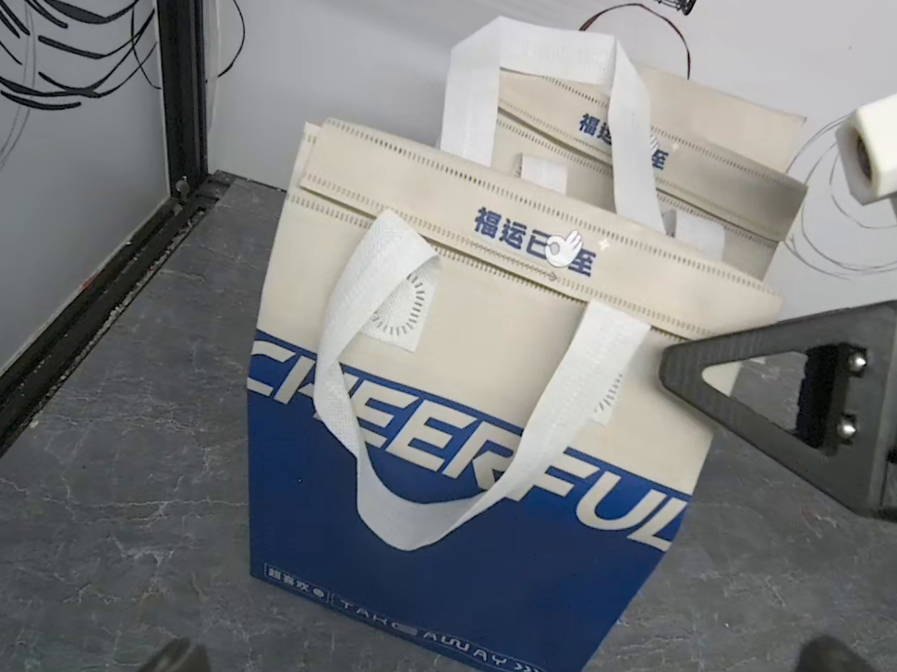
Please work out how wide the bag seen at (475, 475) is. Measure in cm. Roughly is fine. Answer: 19 centimeters
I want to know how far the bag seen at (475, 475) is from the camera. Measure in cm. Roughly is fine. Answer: 27 centimeters
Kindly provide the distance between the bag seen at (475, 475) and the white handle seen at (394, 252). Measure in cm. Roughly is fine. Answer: 10 centimeters
